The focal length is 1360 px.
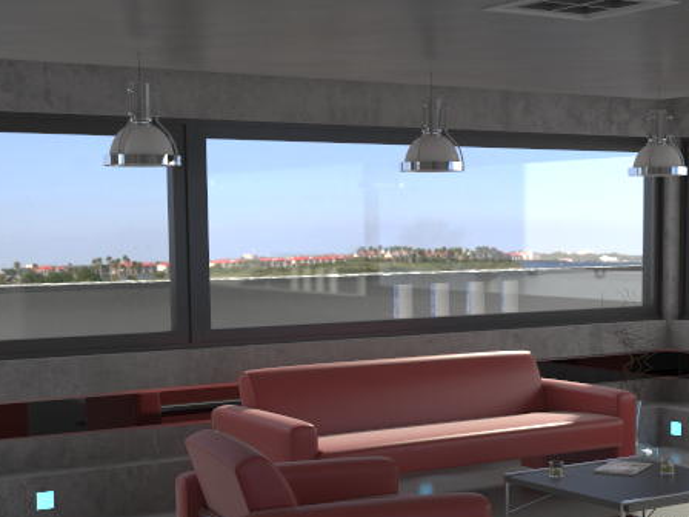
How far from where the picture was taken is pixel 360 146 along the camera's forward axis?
9.80 m

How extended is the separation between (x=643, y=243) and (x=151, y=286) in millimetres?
4340

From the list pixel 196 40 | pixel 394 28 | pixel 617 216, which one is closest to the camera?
pixel 394 28

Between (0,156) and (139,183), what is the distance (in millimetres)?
898

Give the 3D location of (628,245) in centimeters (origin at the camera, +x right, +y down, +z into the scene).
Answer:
(233, -11, 1113)

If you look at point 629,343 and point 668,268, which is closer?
point 629,343

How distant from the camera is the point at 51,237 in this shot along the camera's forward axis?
867 cm

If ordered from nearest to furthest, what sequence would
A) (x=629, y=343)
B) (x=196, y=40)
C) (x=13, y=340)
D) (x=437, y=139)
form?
(x=196, y=40), (x=437, y=139), (x=13, y=340), (x=629, y=343)

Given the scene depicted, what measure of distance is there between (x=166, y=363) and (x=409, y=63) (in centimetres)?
266

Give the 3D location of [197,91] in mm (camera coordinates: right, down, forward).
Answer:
(-939, -1065, 8998)

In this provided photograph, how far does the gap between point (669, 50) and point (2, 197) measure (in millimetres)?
4097

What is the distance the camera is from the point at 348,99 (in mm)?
9571

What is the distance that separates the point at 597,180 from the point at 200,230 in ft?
11.5

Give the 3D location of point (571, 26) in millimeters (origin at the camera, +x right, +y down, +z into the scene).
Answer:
(1015, -1030, 6152)

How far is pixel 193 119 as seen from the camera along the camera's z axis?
9068 mm

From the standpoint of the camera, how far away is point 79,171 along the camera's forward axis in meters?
8.76

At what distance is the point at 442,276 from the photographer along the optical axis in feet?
33.4

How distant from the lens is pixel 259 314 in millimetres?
9404

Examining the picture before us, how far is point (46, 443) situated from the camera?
8.50 metres

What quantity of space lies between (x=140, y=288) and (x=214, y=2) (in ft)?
12.3

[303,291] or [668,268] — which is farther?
[668,268]

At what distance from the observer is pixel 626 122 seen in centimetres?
1088

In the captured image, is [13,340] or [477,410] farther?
[477,410]
